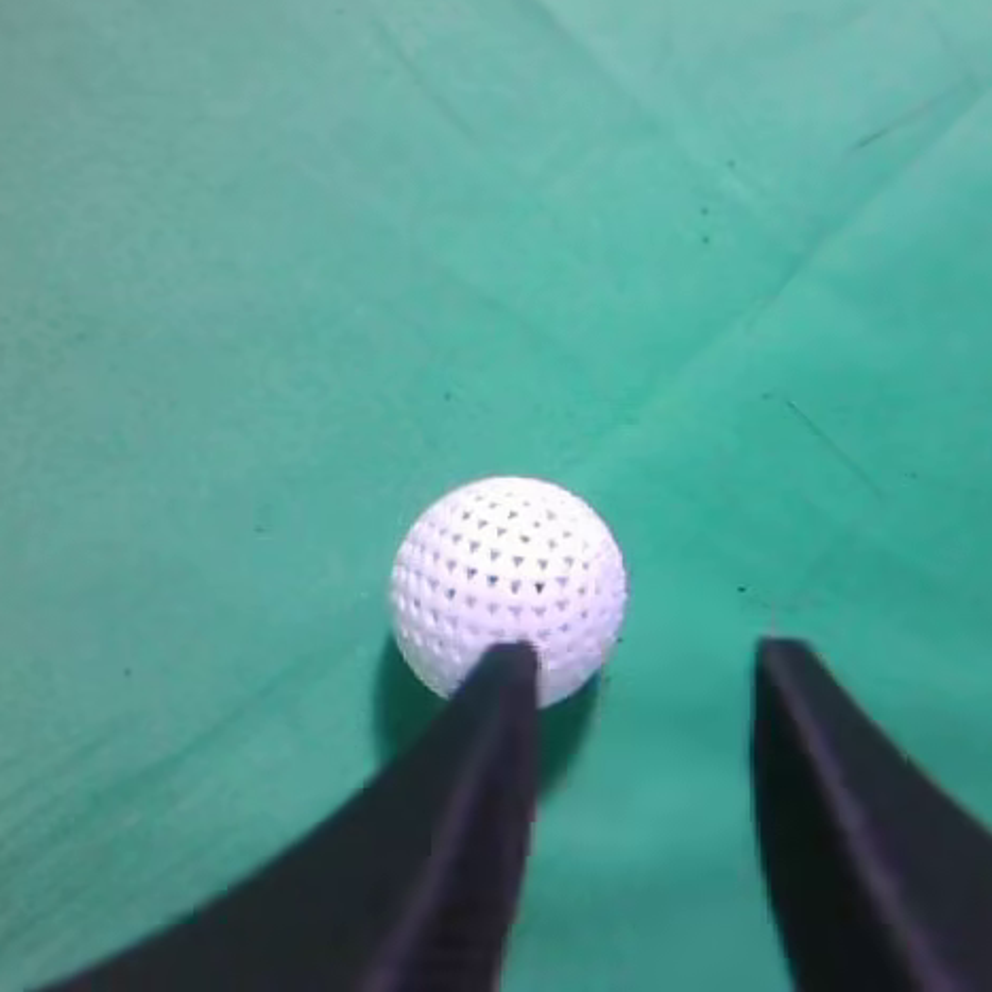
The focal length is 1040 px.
What distance along the pointing axis separates the jaws from the white dimpled ball at 510,561 (meters)?

About 0.048 m.

how much to nudge the hand left or right for the white dimpled ball at 510,561
I need it in meters.

Left: 0.022 m.

